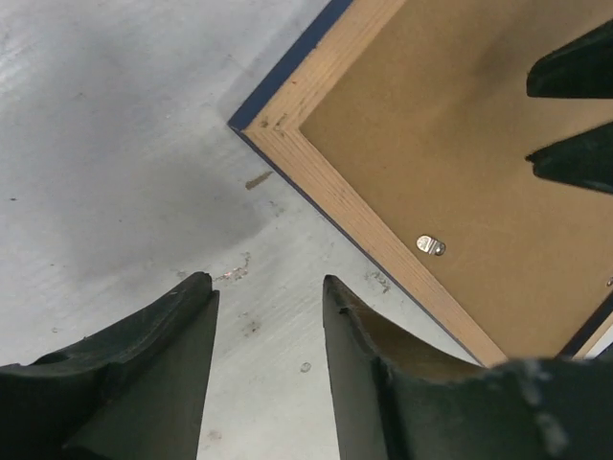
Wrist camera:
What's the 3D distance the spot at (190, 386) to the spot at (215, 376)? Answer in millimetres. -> ~95 millimetres.
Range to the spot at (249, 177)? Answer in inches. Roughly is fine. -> ~7 inches.
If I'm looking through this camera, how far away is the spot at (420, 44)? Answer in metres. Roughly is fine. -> ~0.17 metres.
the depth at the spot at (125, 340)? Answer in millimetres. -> ~82 millimetres.
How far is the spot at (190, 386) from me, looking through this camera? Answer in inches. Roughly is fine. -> ~4 inches.
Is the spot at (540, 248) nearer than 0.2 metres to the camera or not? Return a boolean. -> False
